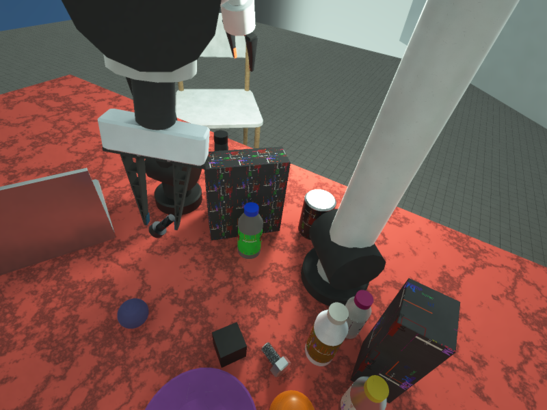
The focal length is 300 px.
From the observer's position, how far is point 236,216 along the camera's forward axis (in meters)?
0.68

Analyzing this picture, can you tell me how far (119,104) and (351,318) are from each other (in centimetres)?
112.4

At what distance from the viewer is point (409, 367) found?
41.0 cm

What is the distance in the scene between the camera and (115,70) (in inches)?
10.44

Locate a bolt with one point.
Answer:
[275,360]

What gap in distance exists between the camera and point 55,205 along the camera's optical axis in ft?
1.80

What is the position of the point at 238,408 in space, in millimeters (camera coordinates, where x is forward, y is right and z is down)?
(465, -55, 315)

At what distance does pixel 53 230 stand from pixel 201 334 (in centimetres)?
35.3

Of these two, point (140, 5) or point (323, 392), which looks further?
point (323, 392)

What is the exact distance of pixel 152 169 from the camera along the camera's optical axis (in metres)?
0.69

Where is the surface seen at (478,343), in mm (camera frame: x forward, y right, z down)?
(588, 402, 272)

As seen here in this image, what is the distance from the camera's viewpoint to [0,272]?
23.36 inches

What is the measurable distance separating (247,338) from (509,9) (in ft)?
1.91

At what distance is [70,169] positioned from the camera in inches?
33.53

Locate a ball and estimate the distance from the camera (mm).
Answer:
(132,313), 520 mm

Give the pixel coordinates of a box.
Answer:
[244,186]

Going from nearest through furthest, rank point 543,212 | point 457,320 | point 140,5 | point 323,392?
1. point 140,5
2. point 457,320
3. point 323,392
4. point 543,212

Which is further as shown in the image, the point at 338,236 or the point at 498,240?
the point at 498,240

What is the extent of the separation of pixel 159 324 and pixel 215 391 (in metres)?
0.16

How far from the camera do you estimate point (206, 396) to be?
47.8cm
